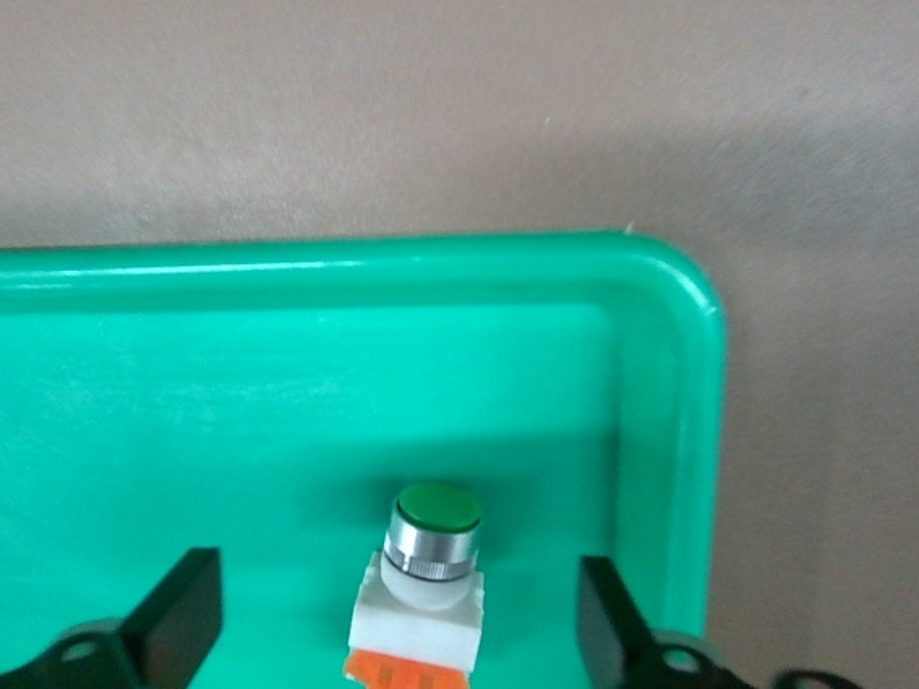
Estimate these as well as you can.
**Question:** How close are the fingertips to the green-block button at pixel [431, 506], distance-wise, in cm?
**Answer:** 2.6 centimetres from the fingertips.

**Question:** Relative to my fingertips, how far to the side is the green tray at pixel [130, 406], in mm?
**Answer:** Approximately 88 millimetres left.

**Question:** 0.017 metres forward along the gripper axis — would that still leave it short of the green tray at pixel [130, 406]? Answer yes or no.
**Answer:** yes

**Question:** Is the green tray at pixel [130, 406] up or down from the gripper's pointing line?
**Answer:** It's up in the gripper's frame.

